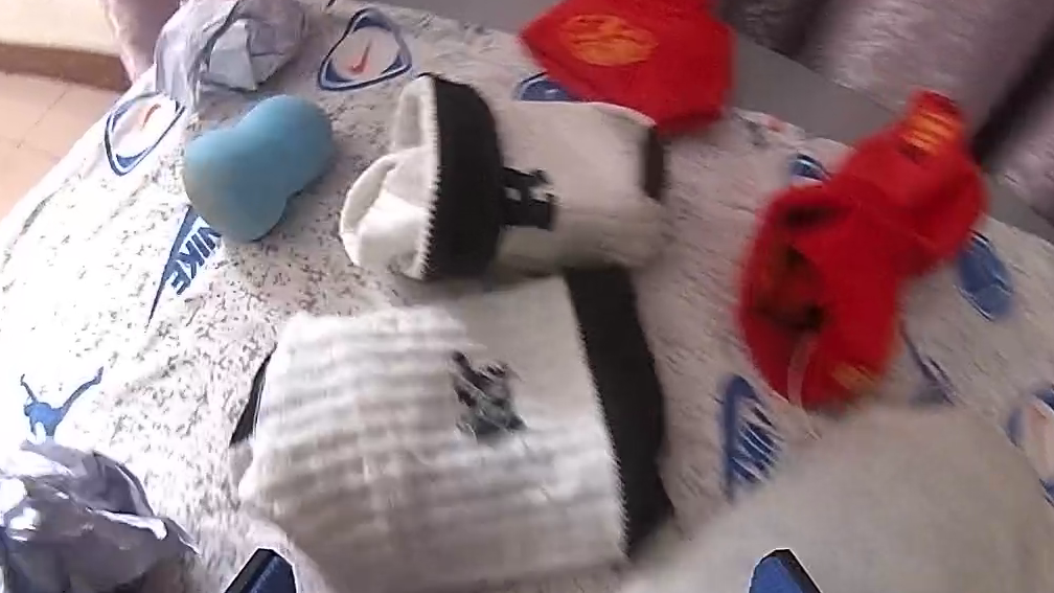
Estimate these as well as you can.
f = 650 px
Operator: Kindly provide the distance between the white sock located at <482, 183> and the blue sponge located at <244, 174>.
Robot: about 8.2 centimetres
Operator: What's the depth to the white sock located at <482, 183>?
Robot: about 15.4 centimetres
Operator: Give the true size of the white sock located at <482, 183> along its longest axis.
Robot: about 8.6 centimetres
